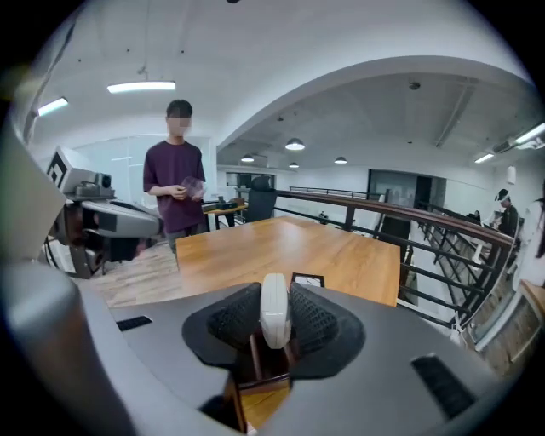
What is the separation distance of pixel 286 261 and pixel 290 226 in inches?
19.47

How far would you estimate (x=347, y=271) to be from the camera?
469mm

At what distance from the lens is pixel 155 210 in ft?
8.01

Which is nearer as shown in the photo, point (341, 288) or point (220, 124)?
point (341, 288)

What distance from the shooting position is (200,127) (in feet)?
8.57

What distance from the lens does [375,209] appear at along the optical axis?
0.82 m

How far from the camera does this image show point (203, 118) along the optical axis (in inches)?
99.91

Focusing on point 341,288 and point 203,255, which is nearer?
point 341,288

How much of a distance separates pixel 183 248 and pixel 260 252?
44.1 cm

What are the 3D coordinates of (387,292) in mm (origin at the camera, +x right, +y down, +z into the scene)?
(386, 250, 328)

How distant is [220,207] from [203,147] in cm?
249.1

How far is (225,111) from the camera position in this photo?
247.0cm

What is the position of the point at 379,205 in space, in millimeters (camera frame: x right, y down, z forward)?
(760, -108, 794)

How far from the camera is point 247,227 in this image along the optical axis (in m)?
0.98

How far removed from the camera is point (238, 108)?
2.02 metres

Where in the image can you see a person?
(176, 183)

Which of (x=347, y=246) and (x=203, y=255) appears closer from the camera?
(x=203, y=255)

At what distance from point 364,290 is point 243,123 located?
267.5 centimetres
